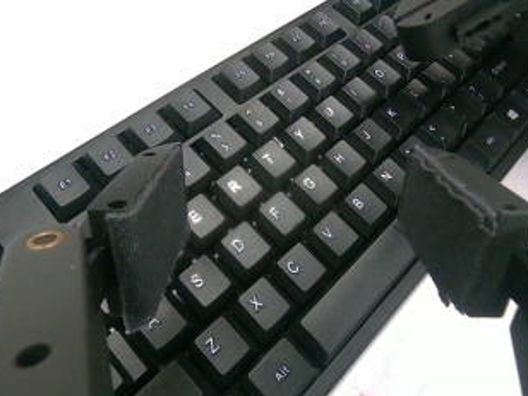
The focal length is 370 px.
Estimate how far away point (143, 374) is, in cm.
11.2
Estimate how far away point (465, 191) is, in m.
0.08
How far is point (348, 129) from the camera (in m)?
0.17
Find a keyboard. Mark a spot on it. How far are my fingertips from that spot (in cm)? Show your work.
Where the fingertips would meet: pixel (285, 189), depth ≈ 10.8 cm
Keyboard: pixel (300, 120), depth ≈ 15.9 cm
Forward = object depth - fingertip depth = 15.9 - 10.8 = 5.1 cm
Right of the fingertips ≈ 0.9 cm
Down from the fingertips ≈ -3.2 cm
Distance = sqrt(forward^2 + right^2 + down^2) = sqrt(5.1^2 + 0.9^2 + (-3.2)^2) = 6.1 cm
